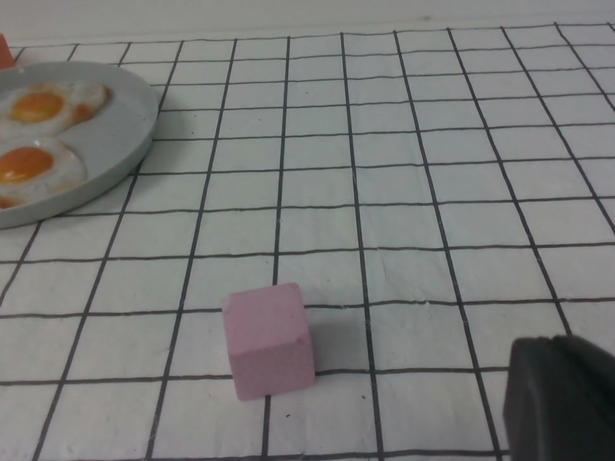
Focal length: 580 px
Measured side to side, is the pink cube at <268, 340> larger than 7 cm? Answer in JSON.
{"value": false}

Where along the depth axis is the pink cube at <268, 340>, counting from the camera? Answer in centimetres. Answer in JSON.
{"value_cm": 23.6}

